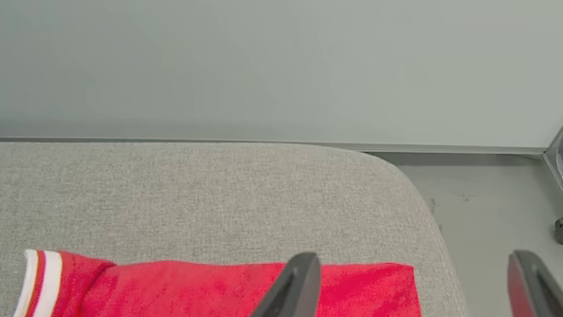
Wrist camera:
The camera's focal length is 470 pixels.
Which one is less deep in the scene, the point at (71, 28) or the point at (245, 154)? The point at (245, 154).
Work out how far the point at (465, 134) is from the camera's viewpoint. About 81.5 centimeters.
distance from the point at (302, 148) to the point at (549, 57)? About 51.4 centimeters.
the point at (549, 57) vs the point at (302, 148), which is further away The point at (549, 57).
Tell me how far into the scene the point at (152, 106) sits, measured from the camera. About 73.6 centimeters.
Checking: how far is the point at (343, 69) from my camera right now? About 70.1 centimeters.
